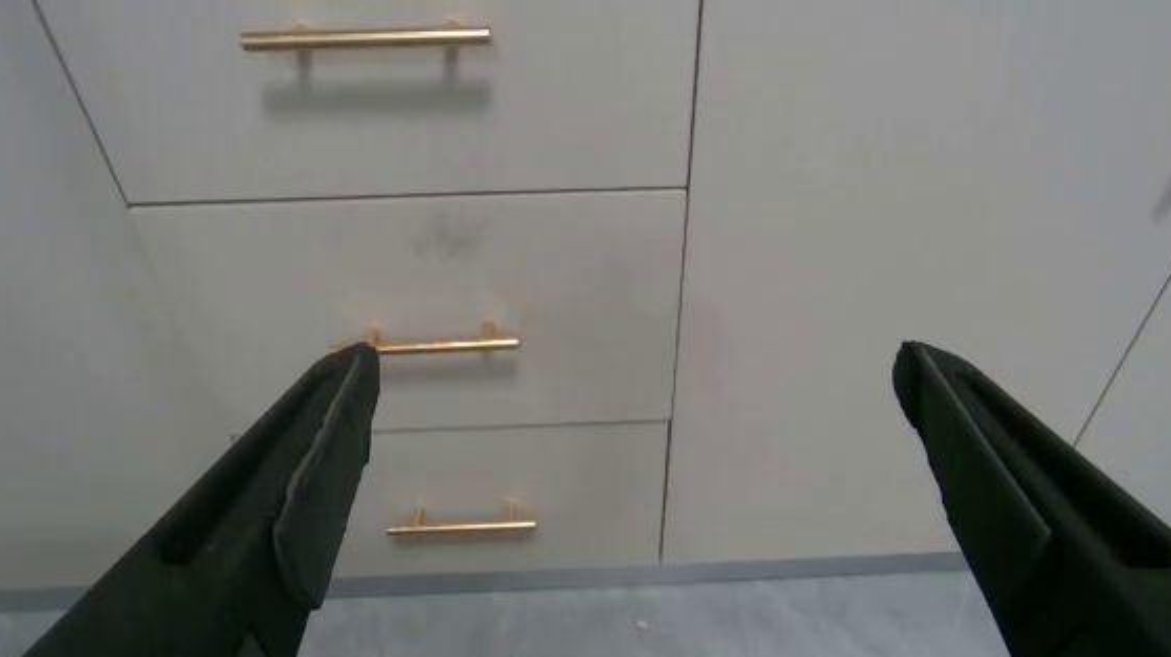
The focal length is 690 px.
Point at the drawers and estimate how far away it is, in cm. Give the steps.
Position in the image: (416, 126)
Edge pixels: (87, 101), (685, 101)
Apparent size = 685 - 87 = 598 px
Real size ~ 39.9 cm
Distance = focal length * real size / apparent size = 690 * 39.9 / 598 = 46.0 cm
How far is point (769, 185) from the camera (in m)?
0.511
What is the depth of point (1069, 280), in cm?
57.5
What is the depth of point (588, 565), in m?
0.797
